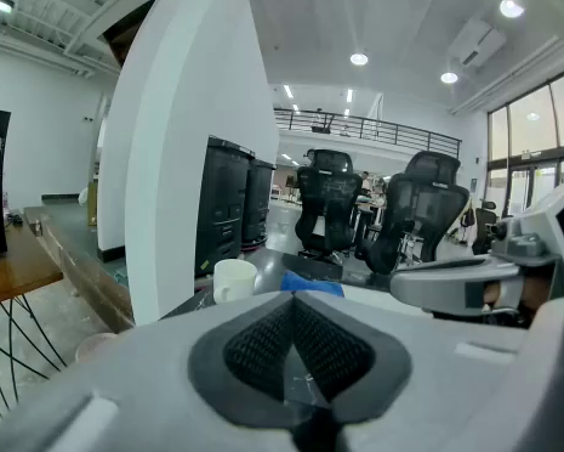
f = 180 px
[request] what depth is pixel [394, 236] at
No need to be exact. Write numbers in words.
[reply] One hundred one centimetres
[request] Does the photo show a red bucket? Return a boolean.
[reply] False
